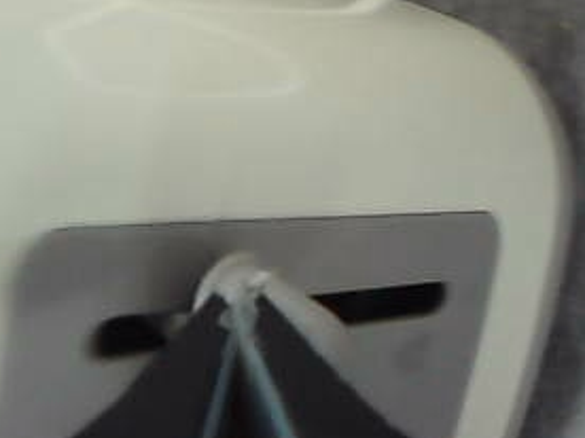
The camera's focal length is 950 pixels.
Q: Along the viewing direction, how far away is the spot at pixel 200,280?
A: 152 mm
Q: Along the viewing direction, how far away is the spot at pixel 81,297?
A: 140 mm
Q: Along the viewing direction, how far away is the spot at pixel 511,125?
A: 205 mm
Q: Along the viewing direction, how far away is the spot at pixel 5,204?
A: 130 mm
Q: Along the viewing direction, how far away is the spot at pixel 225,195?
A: 153 mm
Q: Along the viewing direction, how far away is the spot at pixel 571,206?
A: 216 mm
